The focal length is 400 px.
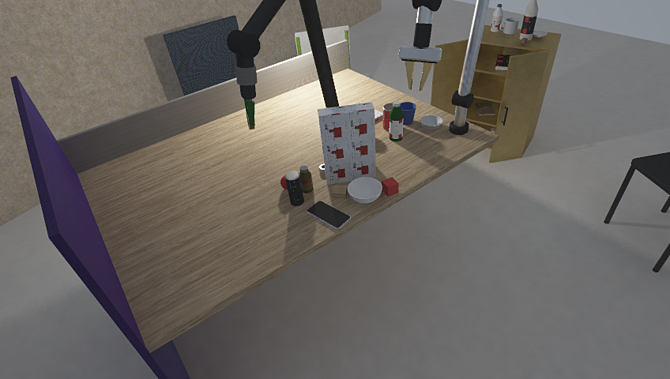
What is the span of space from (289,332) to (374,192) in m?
0.969

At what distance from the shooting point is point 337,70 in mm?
2411

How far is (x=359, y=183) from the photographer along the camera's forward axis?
60.26 inches

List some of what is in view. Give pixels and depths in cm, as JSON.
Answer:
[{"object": "bottle", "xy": [306, 180], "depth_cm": 151.5}, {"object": "block", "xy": [389, 186], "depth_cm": 147.2}]

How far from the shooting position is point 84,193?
1644 millimetres

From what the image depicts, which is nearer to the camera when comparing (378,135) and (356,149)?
(356,149)

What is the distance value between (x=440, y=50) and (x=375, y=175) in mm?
535

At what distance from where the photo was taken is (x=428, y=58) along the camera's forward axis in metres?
1.272

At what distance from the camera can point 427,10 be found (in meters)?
1.224

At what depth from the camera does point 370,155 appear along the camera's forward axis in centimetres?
152.4

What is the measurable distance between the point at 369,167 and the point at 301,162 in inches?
12.78

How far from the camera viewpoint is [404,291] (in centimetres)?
216.5

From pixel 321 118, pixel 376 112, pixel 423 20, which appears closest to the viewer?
pixel 423 20

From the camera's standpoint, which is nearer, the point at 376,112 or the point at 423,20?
the point at 423,20

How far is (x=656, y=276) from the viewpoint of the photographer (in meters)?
2.107

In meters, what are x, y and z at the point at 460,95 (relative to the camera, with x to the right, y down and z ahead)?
(0.530, -0.400, 1.686)

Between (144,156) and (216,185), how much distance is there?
1.569ft

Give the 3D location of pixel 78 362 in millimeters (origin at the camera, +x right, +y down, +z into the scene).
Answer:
(-1290, 869, 2005)
